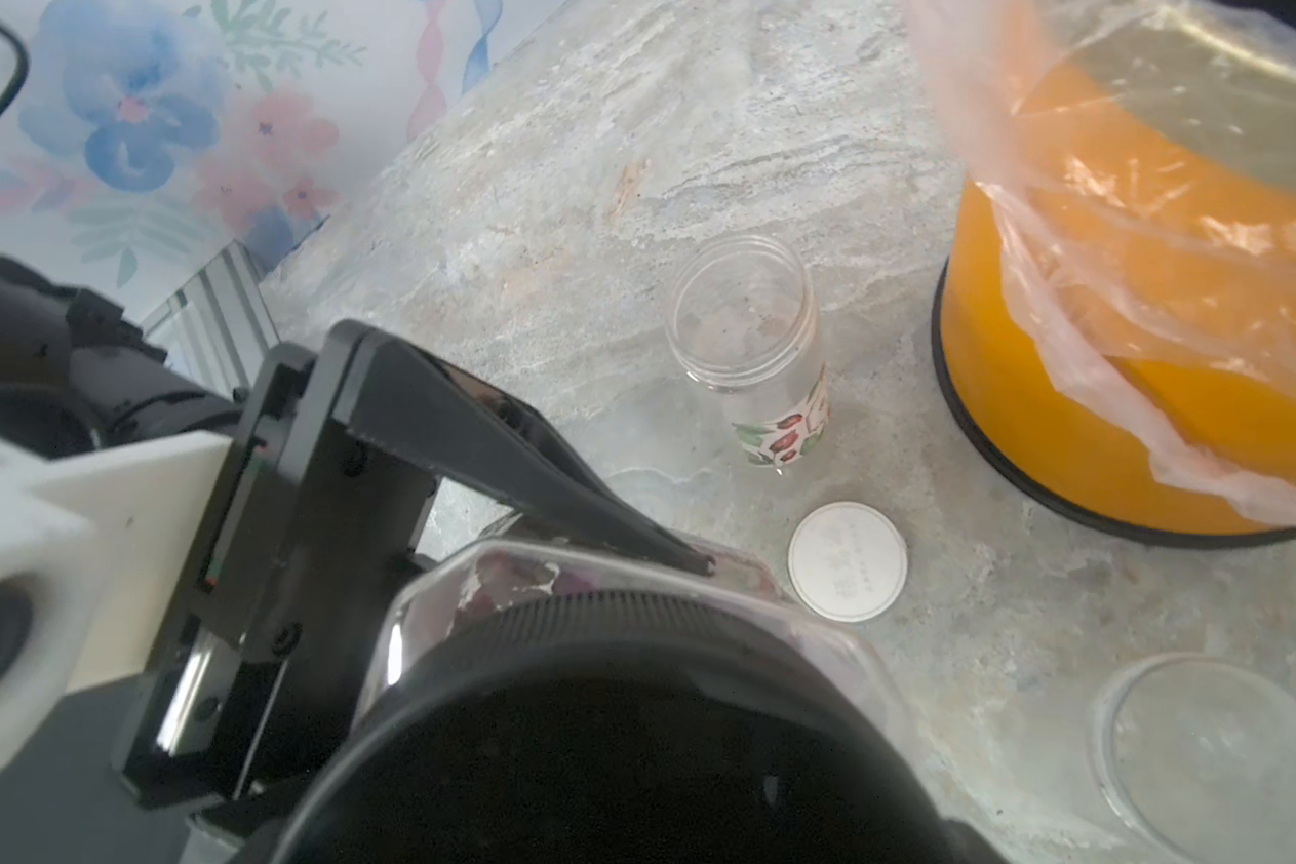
A grasp on the white lid at <847, 560> requires a jaw opening of about 6.7 centimetres.
Of the pair the table at <646, 116> and the round jar at <746, 330>, the one farther out is the table.
The range from the camera to the white lid at <847, 560> is 39.7 centimetres.
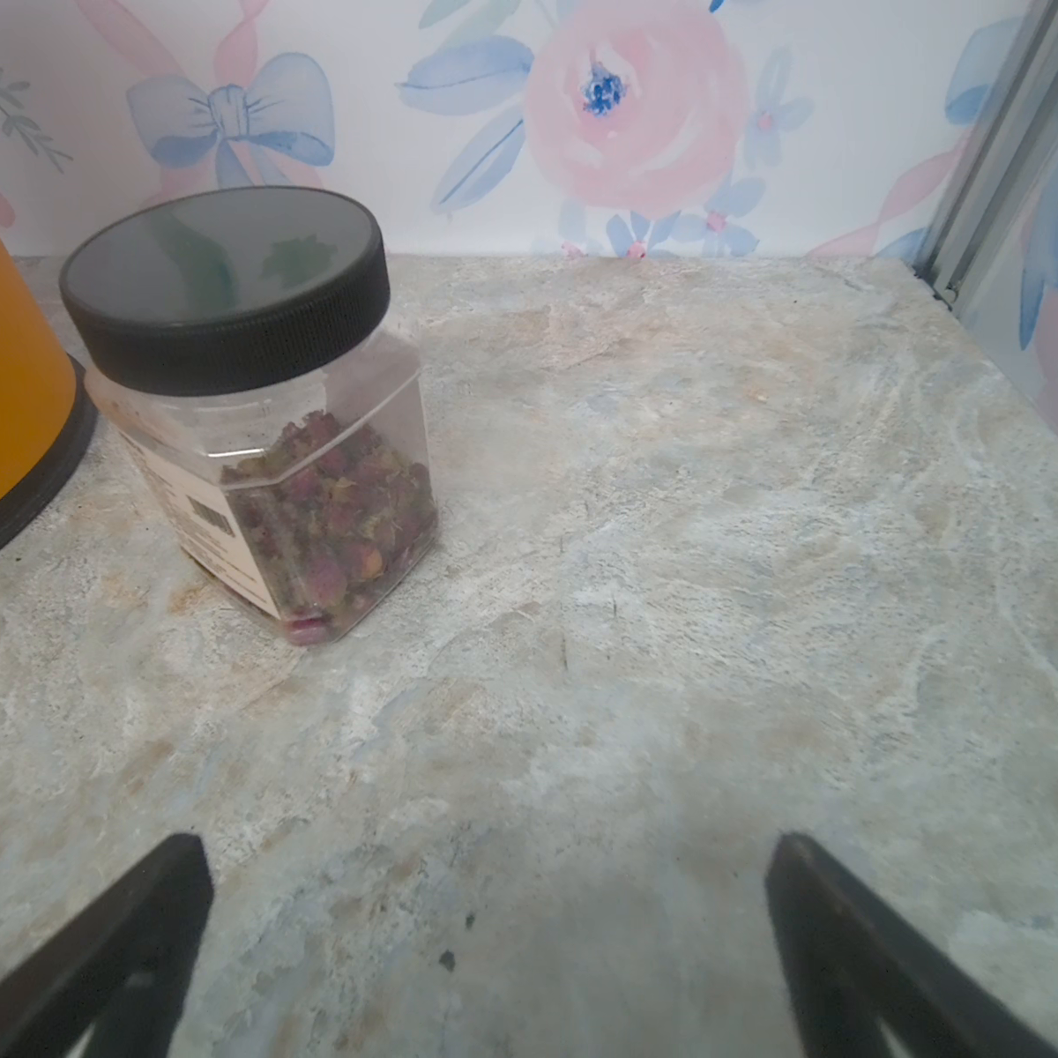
A grasp on the squarish black-lidded jar at <271, 413> requires a jaw opening of about 8.5 centimetres.
The range from the camera to the squarish black-lidded jar at <271, 413> is 15.5 centimetres.
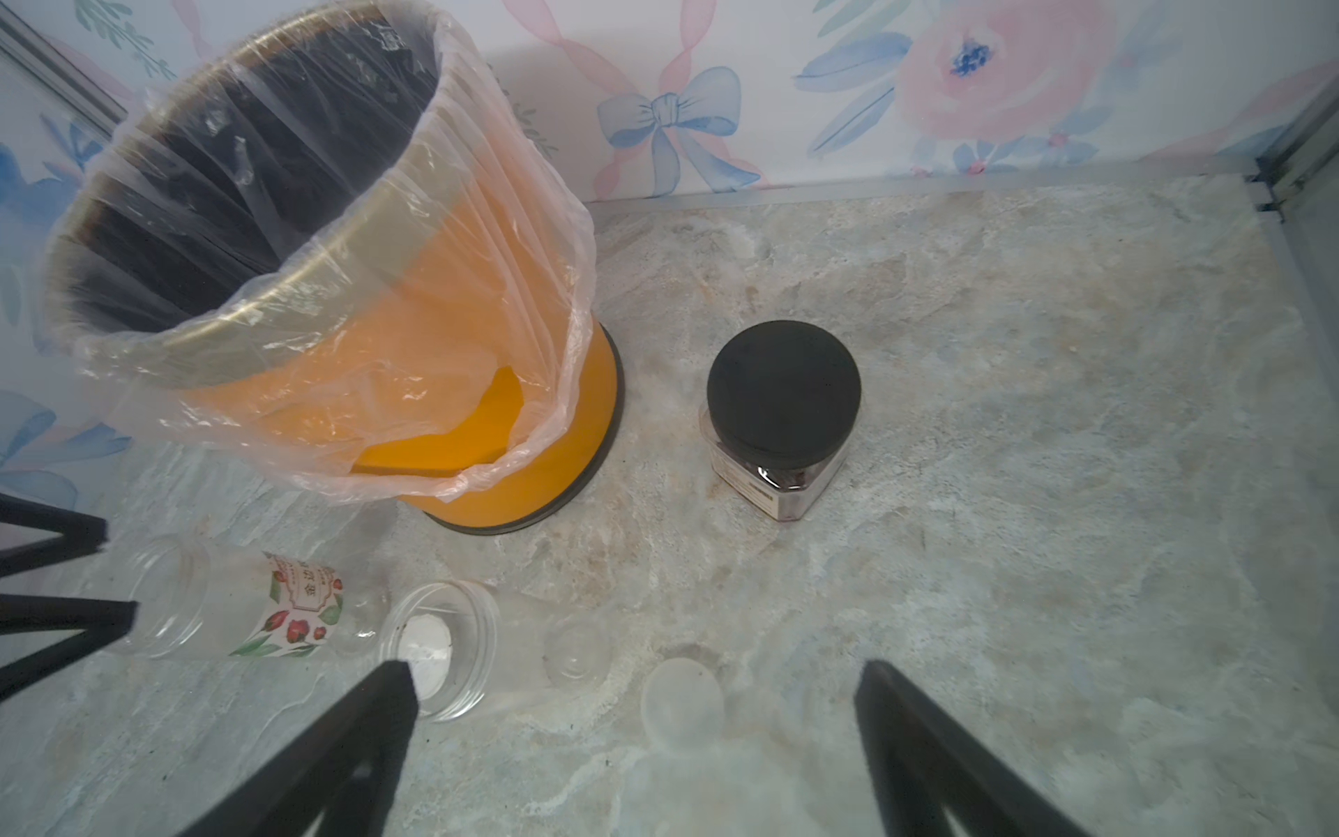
A grasp on the translucent lid at <682, 700> requires a jaw opening of about 5.9 centimetres.
The range from the camera to the moldy dried flower tea at <790, 475> is 27.2 centimetres.
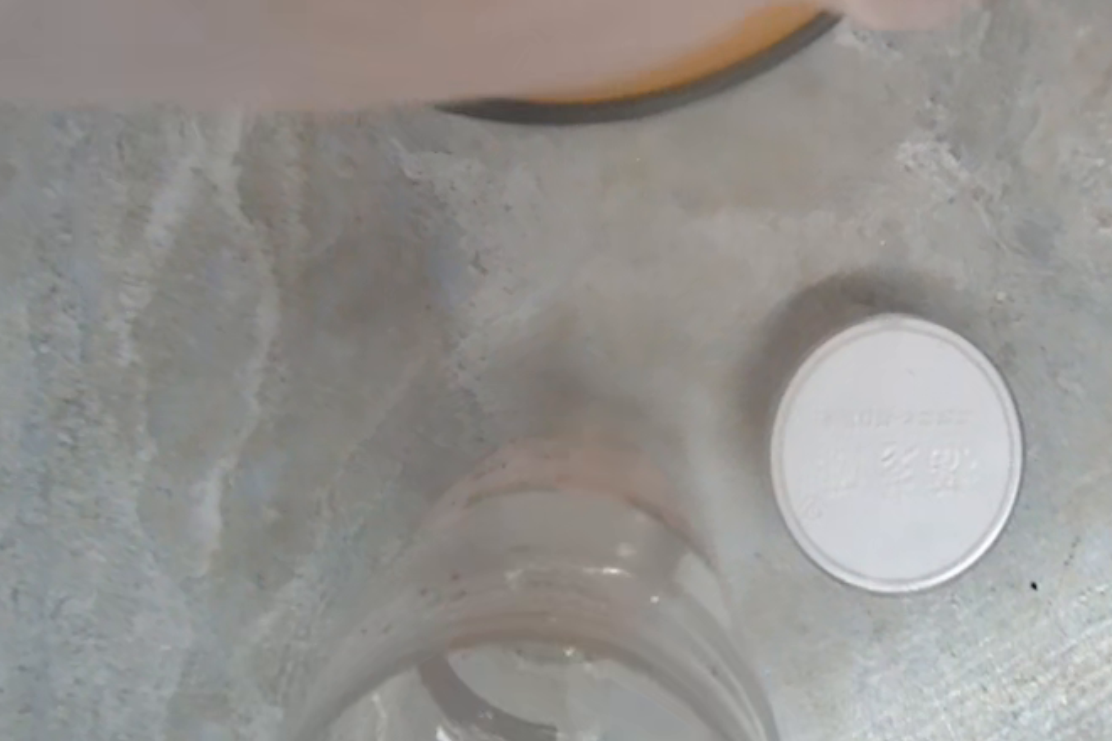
The range from the camera to the white lid at <897, 450> is 27.6 centimetres.
